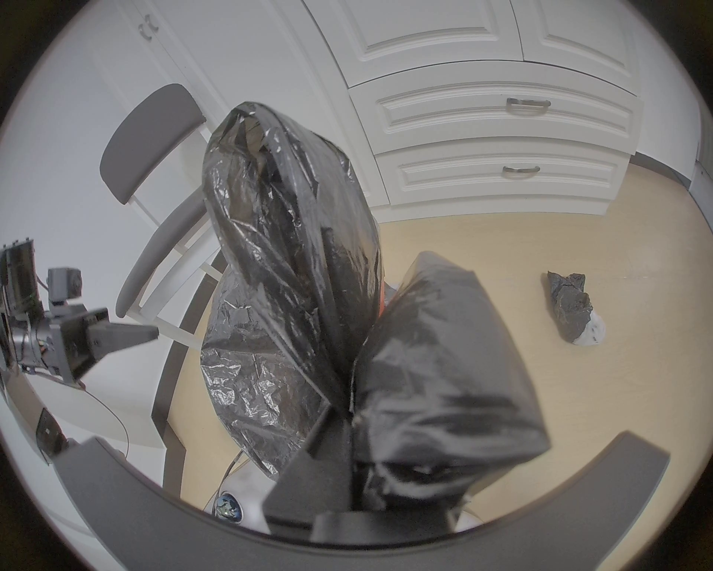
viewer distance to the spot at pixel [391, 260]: 0.591 m
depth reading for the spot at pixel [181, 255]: 0.266 m
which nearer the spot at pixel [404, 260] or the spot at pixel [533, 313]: the spot at pixel [533, 313]
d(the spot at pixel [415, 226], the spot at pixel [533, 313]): 0.441 m
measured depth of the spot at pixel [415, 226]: 0.629 m
